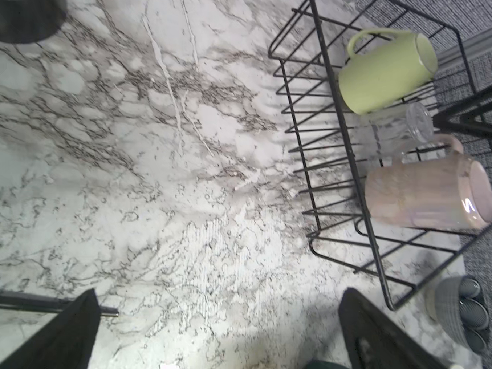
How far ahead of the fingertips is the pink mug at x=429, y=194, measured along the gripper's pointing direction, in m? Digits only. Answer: 0.193
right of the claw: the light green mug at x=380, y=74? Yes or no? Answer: Yes.
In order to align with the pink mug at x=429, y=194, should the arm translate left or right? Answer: right
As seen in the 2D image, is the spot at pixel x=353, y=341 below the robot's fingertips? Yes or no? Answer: Yes.
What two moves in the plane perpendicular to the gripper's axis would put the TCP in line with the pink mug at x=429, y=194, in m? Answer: right by 0.268, down by 0.080
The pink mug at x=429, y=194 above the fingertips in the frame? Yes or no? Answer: Yes.
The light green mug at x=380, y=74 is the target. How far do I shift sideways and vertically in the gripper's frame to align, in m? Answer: right by 0.234, up by 0.040
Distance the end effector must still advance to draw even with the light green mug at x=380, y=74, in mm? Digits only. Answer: 297
